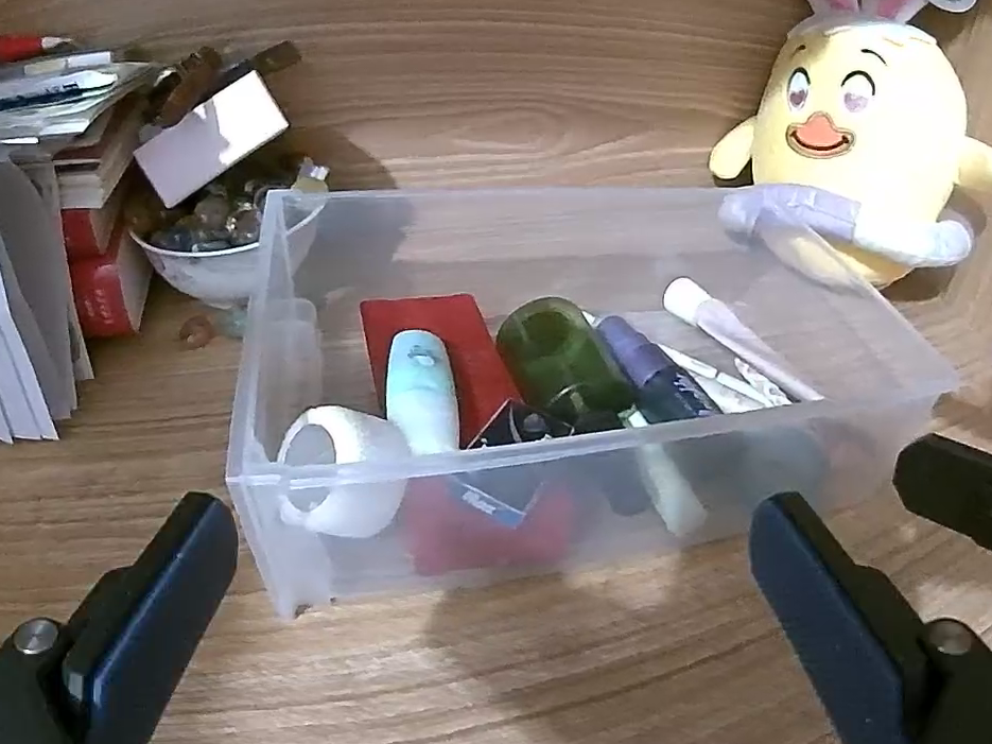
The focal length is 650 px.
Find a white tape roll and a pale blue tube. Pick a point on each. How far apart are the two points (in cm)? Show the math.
White tape roll: pixel (336, 471), depth: about 16.0 cm
Pale blue tube: pixel (427, 392), depth: about 22.5 cm
Difference across the image: about 2.1 cm
Depth difference = 22.5 - 16.0 = 6.5 cm
Total distance = sqrt(difference across the image^2 + depth difference^2) = sqrt(2.1^2 + 6.5^2) = 6.8 cm
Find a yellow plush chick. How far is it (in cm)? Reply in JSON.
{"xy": [867, 142], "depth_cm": 32.3}
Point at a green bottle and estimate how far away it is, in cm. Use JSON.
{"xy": [559, 355], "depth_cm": 26.2}
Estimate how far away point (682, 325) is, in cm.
34.9
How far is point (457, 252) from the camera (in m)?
0.310
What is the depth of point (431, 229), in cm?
29.9
